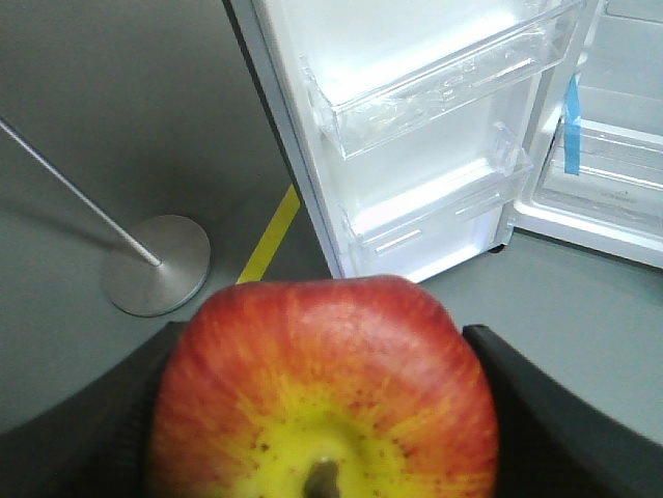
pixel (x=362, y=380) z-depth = 9.0 cm
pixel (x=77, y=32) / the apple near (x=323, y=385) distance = 217.3 cm
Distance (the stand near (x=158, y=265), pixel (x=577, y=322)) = 98.5 cm
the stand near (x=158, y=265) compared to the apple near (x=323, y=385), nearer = The apple
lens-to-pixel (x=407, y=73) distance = 47.4 cm
